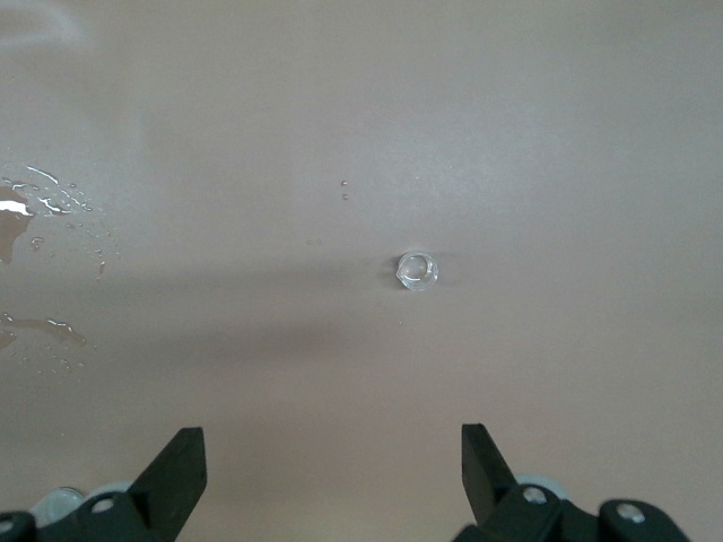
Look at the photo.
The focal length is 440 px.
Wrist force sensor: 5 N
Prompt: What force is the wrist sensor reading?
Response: 5 N

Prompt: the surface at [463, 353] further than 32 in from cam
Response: nope

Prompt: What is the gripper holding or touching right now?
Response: Nothing

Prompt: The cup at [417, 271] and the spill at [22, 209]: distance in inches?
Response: 22.7

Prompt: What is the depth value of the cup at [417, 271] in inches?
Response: 24.7

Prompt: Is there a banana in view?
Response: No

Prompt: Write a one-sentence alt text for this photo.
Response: A small clear round object sits on a pale, shiny surface with wet patches at the left and black gripper fingers at the bottom.

